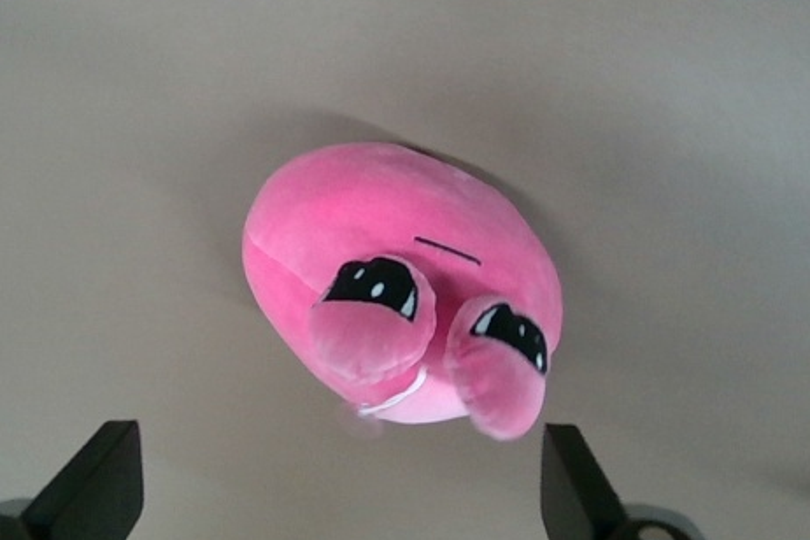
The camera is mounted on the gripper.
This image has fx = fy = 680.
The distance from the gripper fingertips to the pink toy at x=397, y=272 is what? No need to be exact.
Roughly 6 inches
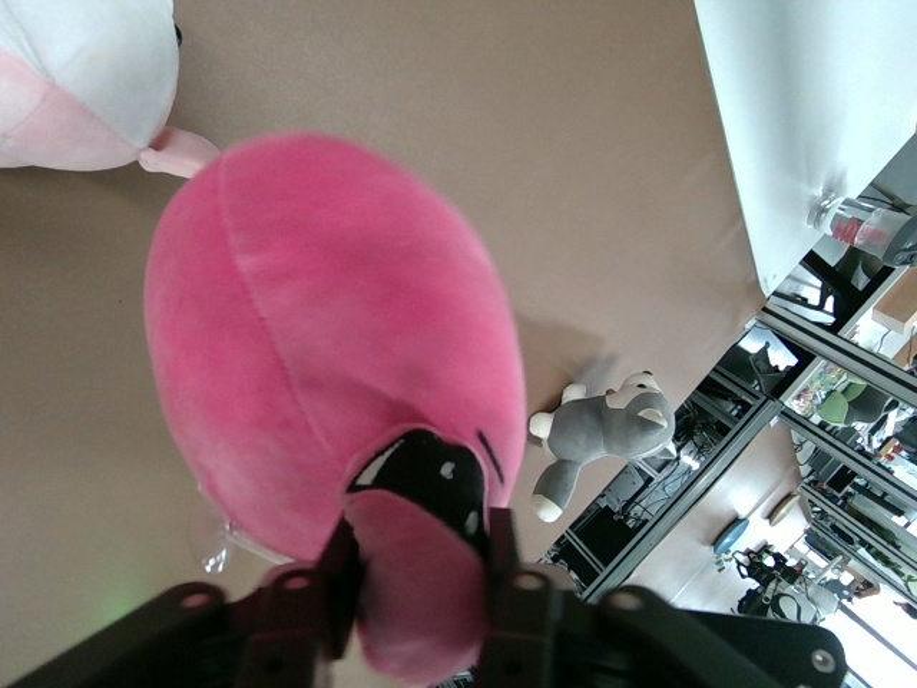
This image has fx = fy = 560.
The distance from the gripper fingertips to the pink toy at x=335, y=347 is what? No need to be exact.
Roughly 3 inches
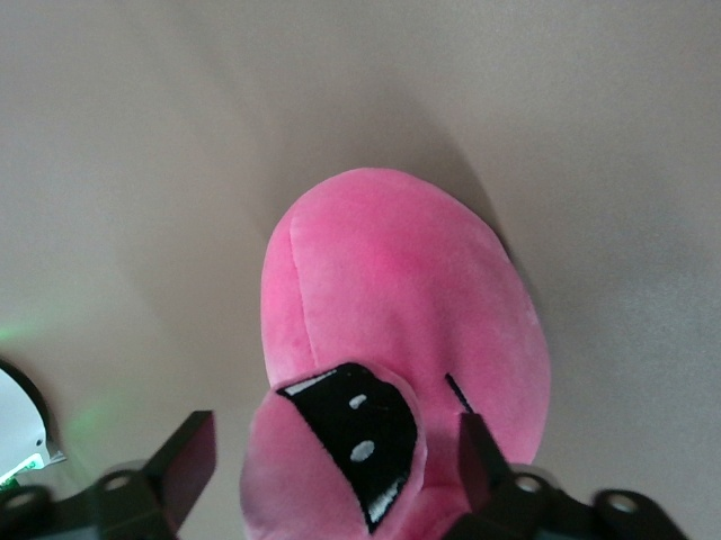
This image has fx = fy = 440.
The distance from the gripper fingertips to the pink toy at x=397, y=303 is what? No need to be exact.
Roughly 2 inches
